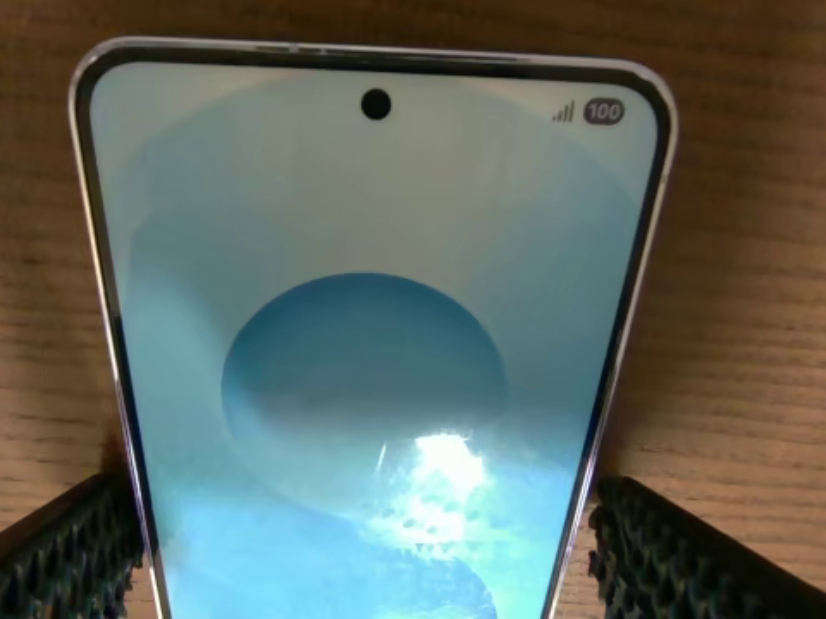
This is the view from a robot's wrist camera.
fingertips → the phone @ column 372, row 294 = 41 millimeters.
